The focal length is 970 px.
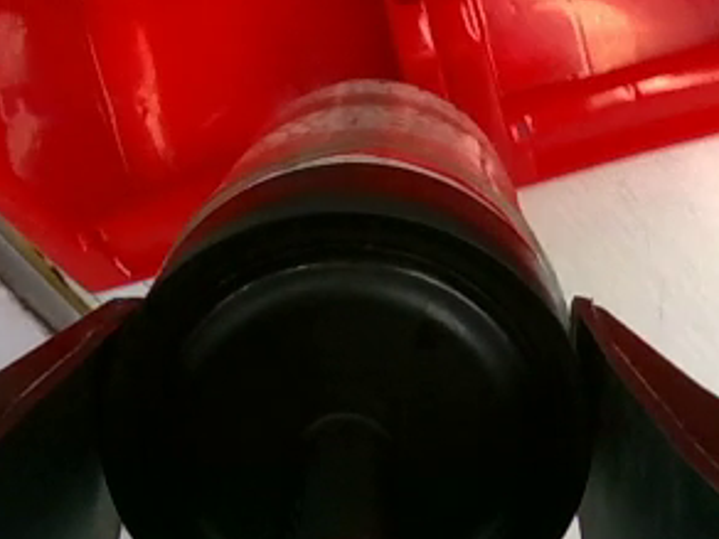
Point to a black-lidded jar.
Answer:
(350, 350)

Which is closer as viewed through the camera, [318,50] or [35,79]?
[35,79]

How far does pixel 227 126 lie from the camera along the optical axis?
0.996ft

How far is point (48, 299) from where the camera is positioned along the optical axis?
1.073 ft

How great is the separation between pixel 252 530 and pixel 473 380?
0.033 m

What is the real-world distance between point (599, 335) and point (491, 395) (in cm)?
2.2

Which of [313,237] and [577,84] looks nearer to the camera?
[313,237]

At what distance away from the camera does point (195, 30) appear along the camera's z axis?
0.980 feet

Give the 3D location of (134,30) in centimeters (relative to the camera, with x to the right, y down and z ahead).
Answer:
(-7.0, -7.5, 30.1)

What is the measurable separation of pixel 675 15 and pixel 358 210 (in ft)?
0.670

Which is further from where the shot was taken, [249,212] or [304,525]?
[249,212]

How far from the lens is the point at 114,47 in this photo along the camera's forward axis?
0.988ft

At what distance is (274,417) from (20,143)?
0.527 ft

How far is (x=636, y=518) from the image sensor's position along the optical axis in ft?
0.337

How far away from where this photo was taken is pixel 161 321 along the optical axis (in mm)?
115

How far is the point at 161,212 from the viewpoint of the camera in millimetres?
275

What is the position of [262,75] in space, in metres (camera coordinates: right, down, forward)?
(-0.030, -0.061, 0.299)

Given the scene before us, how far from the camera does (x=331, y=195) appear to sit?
0.390 feet
